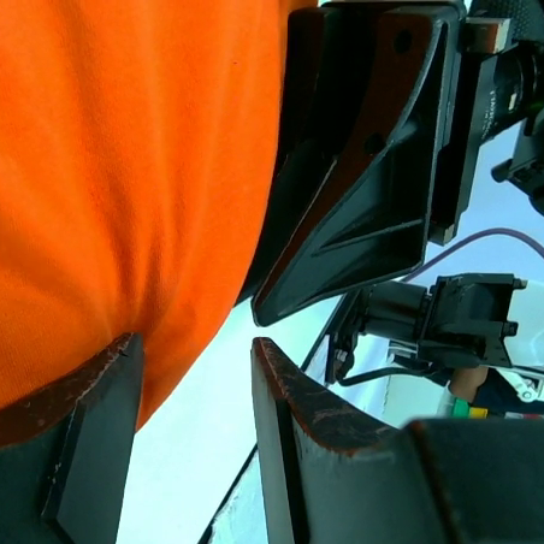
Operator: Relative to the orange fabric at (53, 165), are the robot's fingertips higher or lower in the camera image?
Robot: Lower
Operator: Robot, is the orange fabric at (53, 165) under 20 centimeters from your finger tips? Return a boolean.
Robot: True
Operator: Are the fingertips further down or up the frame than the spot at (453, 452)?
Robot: Up
